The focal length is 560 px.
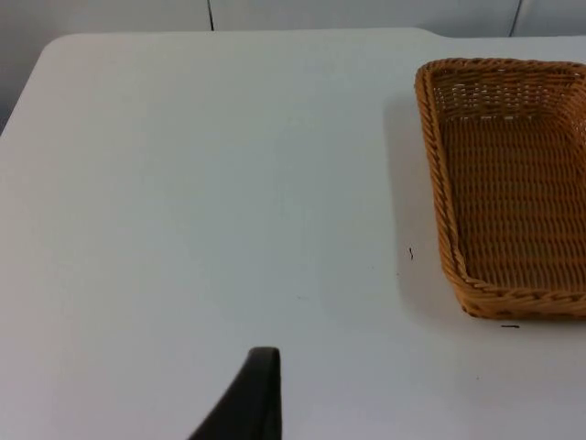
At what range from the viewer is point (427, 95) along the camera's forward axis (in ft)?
1.75

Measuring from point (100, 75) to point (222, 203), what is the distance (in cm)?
26.2

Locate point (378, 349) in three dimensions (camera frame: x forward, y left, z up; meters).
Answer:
(0.433, -0.063, -0.092)

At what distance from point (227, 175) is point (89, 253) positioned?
149 millimetres

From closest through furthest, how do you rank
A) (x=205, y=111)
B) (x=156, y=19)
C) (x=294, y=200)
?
(x=294, y=200)
(x=205, y=111)
(x=156, y=19)

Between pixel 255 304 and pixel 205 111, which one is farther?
pixel 205 111

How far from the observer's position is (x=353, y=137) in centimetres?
59.4

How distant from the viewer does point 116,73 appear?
66.8 cm

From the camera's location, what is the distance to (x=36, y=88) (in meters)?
0.65

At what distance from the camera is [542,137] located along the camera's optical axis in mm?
572

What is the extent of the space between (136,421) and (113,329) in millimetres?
80

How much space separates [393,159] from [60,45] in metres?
0.45

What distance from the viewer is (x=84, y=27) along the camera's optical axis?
2.345 ft

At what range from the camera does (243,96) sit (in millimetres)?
641

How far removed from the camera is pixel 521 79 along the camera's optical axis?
0.57m

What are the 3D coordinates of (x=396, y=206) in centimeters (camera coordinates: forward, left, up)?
(53.0, -9.4, 2.2)

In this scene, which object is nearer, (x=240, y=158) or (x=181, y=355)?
(x=181, y=355)
